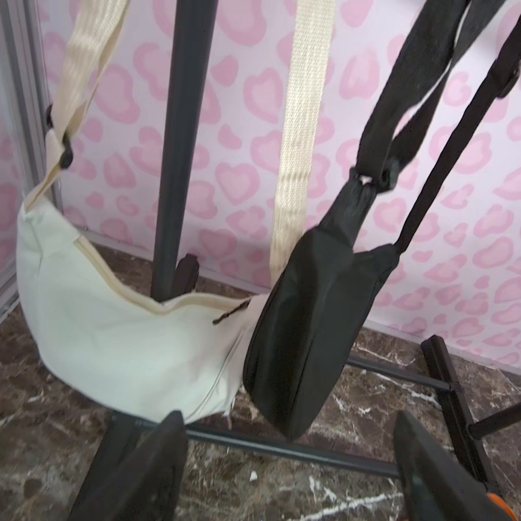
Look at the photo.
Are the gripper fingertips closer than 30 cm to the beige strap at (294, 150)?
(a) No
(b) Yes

(b)

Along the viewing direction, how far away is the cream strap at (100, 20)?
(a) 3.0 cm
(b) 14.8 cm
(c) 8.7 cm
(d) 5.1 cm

(b)

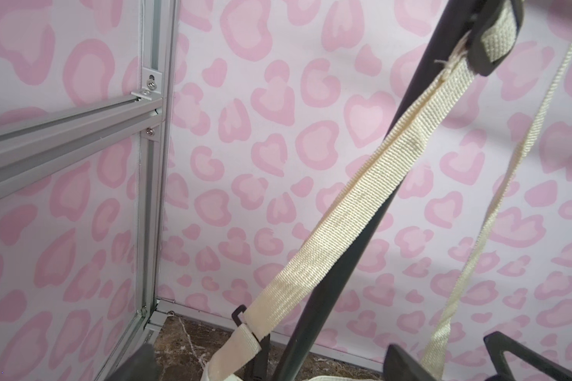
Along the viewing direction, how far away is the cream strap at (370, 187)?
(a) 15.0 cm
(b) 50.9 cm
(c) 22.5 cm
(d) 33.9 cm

(a)

